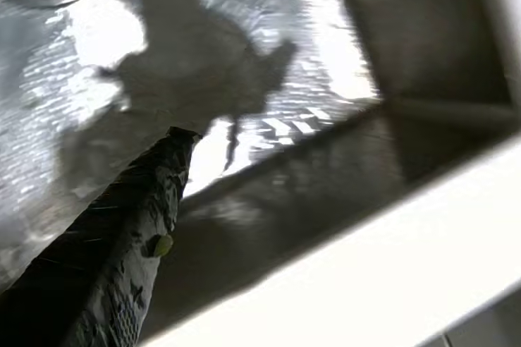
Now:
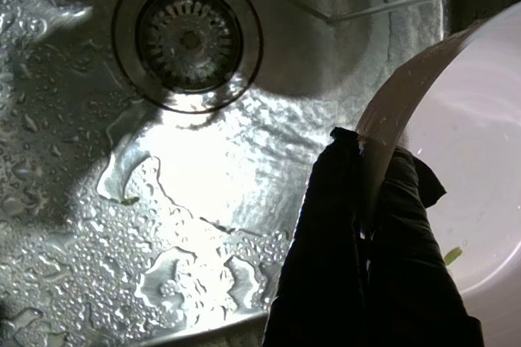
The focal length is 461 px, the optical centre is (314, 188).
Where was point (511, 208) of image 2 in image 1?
out of view
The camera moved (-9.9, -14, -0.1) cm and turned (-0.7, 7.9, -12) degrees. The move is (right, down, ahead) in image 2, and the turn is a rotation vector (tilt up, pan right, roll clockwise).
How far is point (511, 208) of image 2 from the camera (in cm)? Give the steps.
Match in image 1: out of view, so can't triangulate
Depth ≈ 18.6 cm
